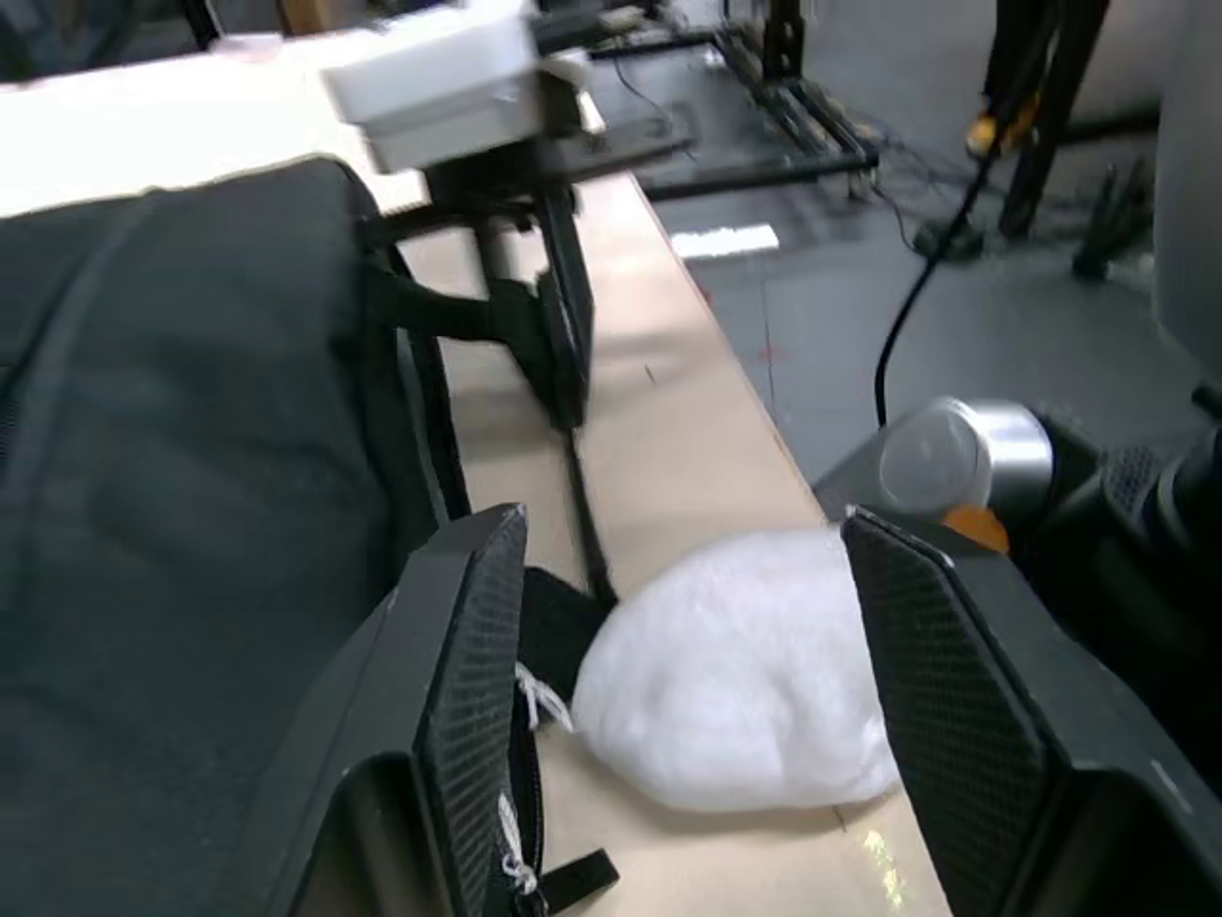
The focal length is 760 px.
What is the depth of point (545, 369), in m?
0.236
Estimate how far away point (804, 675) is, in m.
0.160
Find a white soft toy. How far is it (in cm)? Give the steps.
Position in the image: (728, 692)
Endpoints: (692, 555), (749, 808)
Apparent size = √((749 − 692)² + (808 − 555)²) = 259 px
Real size ≈ 5.5 cm
Depth = focal length × real size ÷ apparent size = 760 × 5.5 ÷ 259 = 16.1 cm
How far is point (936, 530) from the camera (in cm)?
8.5
